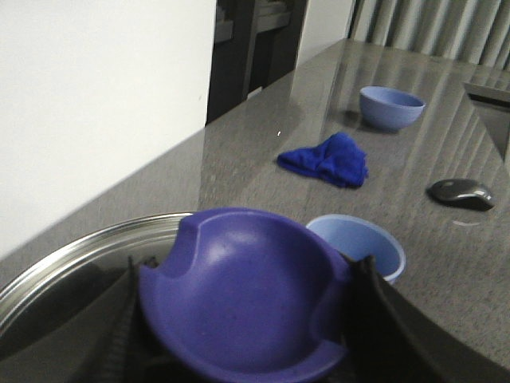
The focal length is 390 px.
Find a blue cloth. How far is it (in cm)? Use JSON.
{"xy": [335, 161], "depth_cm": 66.8}
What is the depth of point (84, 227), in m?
0.451
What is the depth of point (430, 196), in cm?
65.9
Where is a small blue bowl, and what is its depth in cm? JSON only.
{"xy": [390, 109], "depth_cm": 86.2}
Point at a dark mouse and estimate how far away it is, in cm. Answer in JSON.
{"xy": [464, 193], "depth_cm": 63.1}
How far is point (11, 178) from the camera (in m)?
0.380
